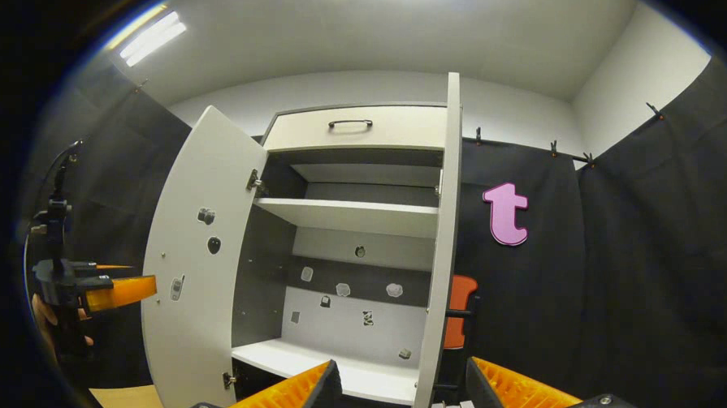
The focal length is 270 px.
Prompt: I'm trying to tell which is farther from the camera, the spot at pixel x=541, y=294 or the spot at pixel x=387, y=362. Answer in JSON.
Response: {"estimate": "spot at pixel x=541, y=294"}

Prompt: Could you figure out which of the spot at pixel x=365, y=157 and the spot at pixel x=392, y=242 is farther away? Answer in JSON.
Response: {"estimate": "spot at pixel x=392, y=242"}

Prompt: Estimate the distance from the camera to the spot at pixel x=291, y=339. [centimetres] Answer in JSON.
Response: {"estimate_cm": 70.6}

